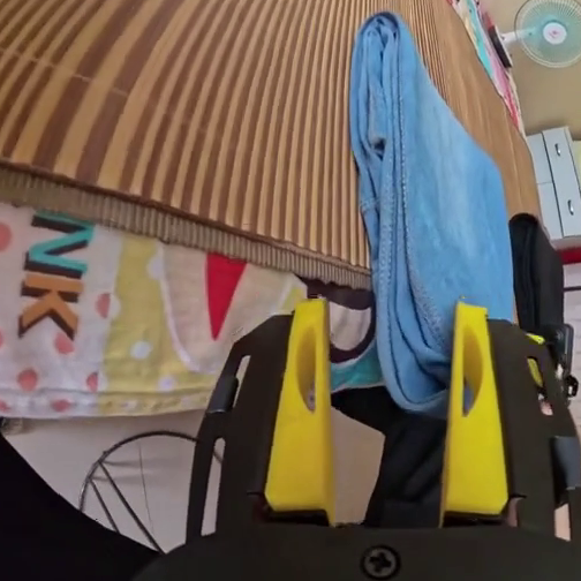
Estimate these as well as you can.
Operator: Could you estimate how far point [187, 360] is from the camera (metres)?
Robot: About 0.177 metres.
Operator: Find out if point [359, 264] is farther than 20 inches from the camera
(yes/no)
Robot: No.
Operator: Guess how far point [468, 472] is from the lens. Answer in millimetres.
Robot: 56 millimetres or so.
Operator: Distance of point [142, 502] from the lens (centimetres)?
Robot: 90.6 centimetres, roughly.
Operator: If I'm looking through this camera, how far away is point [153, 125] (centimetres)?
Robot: 14.9 centimetres, roughly.
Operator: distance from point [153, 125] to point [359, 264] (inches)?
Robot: Approximately 6.5 inches.
